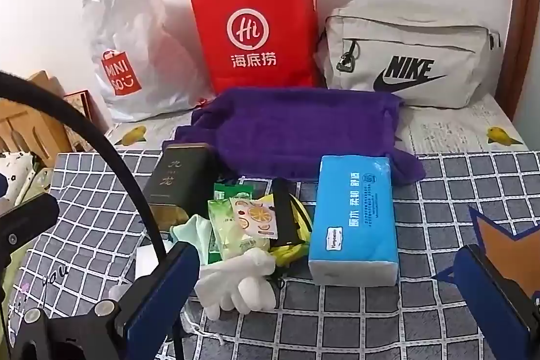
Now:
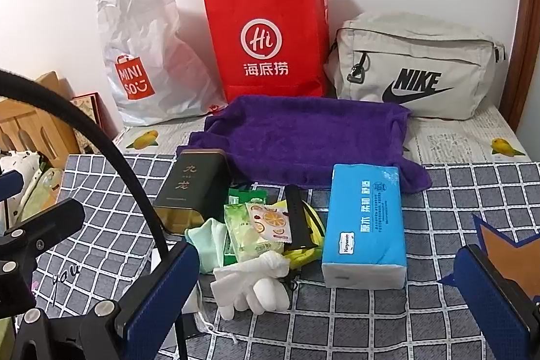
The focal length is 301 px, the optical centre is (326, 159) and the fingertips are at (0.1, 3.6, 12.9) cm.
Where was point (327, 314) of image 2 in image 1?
[316, 313]
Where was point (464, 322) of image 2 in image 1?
[460, 320]
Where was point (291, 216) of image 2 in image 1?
[277, 210]
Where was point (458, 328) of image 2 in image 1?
[454, 327]
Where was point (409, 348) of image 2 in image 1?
[402, 348]
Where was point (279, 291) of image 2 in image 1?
[265, 289]
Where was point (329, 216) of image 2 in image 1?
[316, 210]
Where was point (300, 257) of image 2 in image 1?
[287, 254]
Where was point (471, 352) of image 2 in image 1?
[468, 352]
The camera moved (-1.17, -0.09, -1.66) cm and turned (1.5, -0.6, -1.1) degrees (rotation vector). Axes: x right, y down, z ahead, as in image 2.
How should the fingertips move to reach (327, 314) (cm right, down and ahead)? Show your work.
Same point in image 1: (316, 313)
Lens distortion: too large to triangulate
Estimated depth ≈ 29.6 cm
Right of the camera ≈ 0.1 cm
Down from the camera ≈ 16.9 cm
From the fingertips = (right, down, depth) − fingertips = (0.1, 16.9, 29.6) − (0.1, 3.6, 12.9) = (0.0, 13.3, 16.7) cm
Between the fingers? no
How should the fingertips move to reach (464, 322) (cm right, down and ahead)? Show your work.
Same point in image 1: (460, 320)
Lens distortion: too large to triangulate
Estimated depth ≈ 26.4 cm
Right of the camera ≈ 14.8 cm
Down from the camera ≈ 17.5 cm
From the fingertips = (right, down, depth) − fingertips = (14.8, 17.5, 26.4) − (0.1, 3.6, 12.9) = (14.7, 13.9, 13.5) cm
Between the fingers? no
